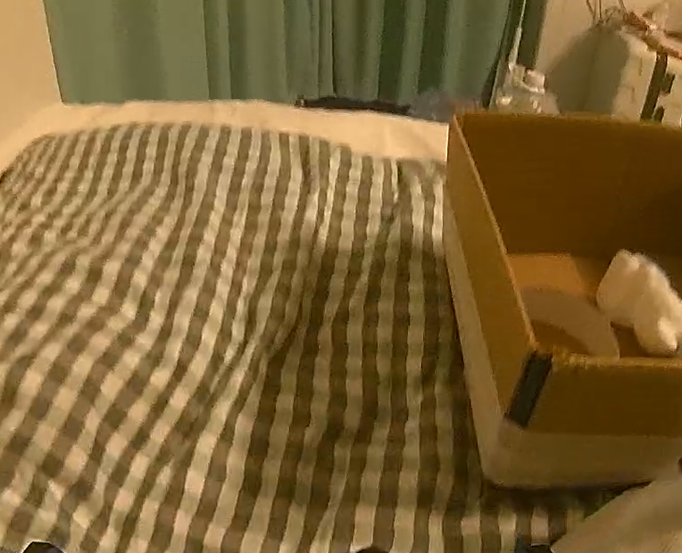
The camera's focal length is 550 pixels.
which nearer pixel column 662, row 48 vs the grey-and-white checked duvet @ column 164, row 340: The grey-and-white checked duvet @ column 164, row 340.
camera range to pixel column 345, row 445: 262 mm.
